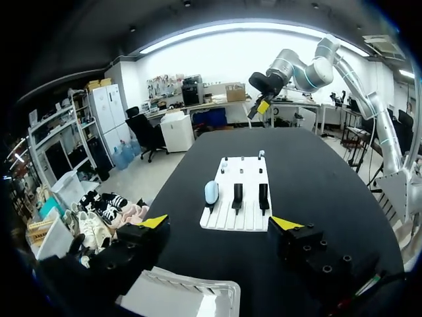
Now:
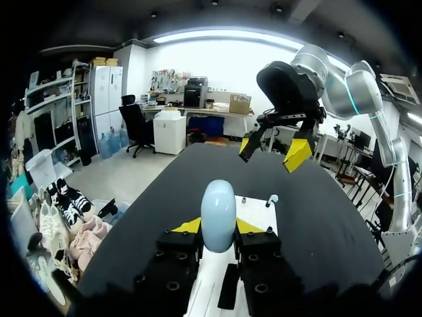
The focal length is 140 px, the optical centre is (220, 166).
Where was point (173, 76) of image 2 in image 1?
[168, 81]
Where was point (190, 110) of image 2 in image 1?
[191, 108]
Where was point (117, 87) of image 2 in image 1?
[117, 103]
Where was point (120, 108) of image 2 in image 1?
[126, 121]
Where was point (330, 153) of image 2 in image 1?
[332, 122]
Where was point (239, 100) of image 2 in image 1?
[235, 89]
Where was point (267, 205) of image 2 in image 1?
[259, 159]
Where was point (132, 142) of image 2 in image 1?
[144, 149]
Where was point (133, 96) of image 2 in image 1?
[136, 108]
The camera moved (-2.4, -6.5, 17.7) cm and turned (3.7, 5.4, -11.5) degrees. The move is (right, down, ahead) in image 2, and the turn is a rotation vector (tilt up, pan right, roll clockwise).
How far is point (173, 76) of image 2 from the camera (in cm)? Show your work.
Match in image 1: (168, 81)
Lens distortion: too large to triangulate
Depth by eye ≈ 265.5 cm
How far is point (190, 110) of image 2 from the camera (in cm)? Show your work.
Match in image 1: (191, 108)
Lens distortion: too large to triangulate
Depth by eye ≈ 247.6 cm
